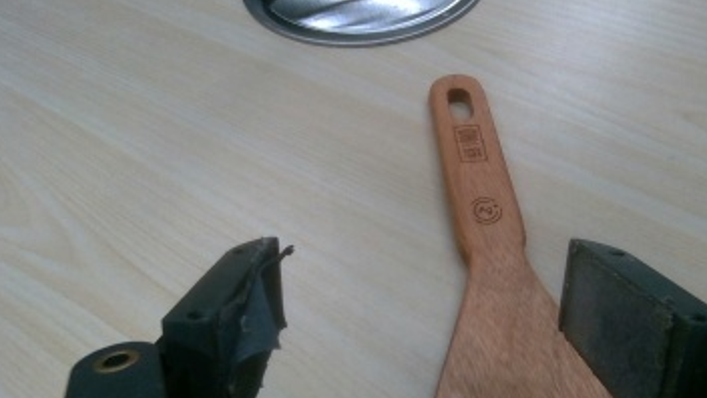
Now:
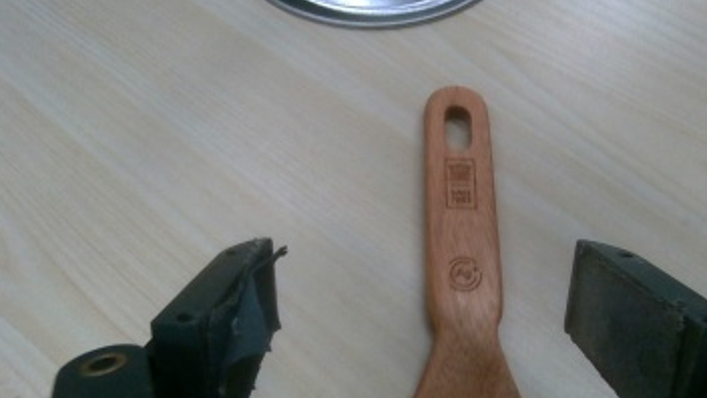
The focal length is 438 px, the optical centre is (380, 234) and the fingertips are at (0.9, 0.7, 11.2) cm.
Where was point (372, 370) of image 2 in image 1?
[415, 305]
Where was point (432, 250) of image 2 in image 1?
[454, 196]
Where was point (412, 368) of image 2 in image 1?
[451, 298]
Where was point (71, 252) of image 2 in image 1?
[128, 240]
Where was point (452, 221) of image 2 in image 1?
[468, 172]
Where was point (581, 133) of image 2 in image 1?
[567, 100]
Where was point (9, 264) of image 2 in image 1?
[73, 256]
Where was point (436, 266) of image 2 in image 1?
[460, 207]
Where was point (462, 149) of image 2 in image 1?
[467, 119]
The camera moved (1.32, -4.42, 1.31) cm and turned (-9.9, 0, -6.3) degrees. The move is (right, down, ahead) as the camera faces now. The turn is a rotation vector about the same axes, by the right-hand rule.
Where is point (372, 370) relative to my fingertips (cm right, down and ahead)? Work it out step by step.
Same point in image 1: (415, 305)
Lens distortion: small
Without the rotation = (415, 305) rotated by (9.9, 0, 6.3) degrees = (411, 232)
Disparity in y = 232 − 370 = -138 px
Pixels from centre = 232 − 234 = -2 px
Depth = (focal length × move down − pixels from centre × move ahead) / disparity = (438 × (-4.42) − (-2) × 1.31) / (-138) = (-1935.96 − (-2.62)) / (-138) = -1933.34 / (-138) = 14.0 cm
Right of the camera = (x − centre x) × depth / focal length = (372 − 380) × 14.0 / 438 = -0.3 cm
Down from the camera = (y − centre y) × depth / focal length = (370 − 234) × 14.0 / 438 = 4.3 cm
From the fingertips = (right, down, depth) − fingertips = (-0.3, 4.3, 14.0) − (0.9, 0.7, 11.2) = (-1.2, 3.6, 2.8) cm
Between the fingers? no
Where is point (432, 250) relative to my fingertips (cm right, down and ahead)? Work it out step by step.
Same point in image 1: (454, 196)
Lens distortion: small
Without the rotation = (454, 196) rotated by (9.9, 0, 6.3) degrees = (464, 127)
Disparity in y = 127 − 250 = -123 px
Pixels from centre = 127 − 234 = -107 px
Depth = (focal length × move down − pixels from centre × move ahead) / disparity = (438 × (-4.42) − (-107) × 1.31) / (-123) = (-1935.96 − (-140.17)) / (-123) = -1795.79 / (-123) = 14.6 cm
Right of the camera = (x − centre x) × depth / focal length = (432 − 380) × 14.6 / 438 = 1.7 cm
Down from the camera = (y − centre y) × depth / focal length = (250 − 234) × 14.6 / 438 = 0.5 cm
From the fingertips = (right, down, depth) − fingertips = (1.7, 0.5, 14.6) − (0.9, 0.7, 11.2) = (0.8, -0.2, 3.4) cm
Between the fingers? no
